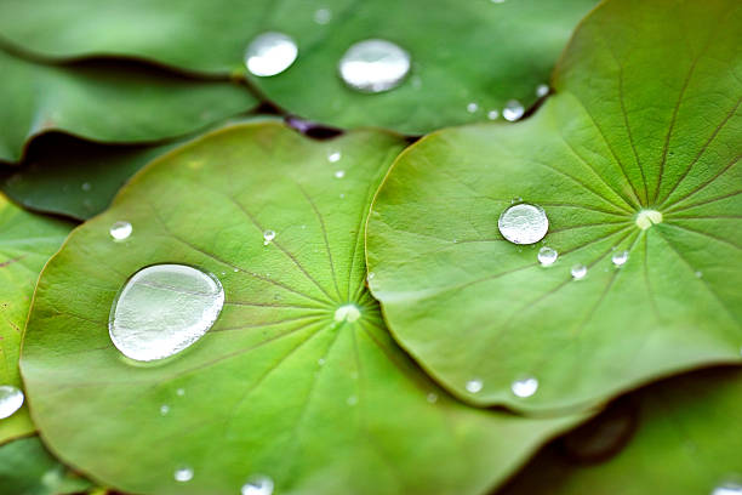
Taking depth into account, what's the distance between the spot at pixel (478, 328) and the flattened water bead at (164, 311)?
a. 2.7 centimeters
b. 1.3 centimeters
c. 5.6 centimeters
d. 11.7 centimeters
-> c.
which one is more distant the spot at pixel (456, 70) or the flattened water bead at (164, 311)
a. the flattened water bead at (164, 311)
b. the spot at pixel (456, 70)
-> b.
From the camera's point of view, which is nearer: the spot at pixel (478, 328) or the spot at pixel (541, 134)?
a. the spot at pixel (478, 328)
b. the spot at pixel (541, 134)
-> a.
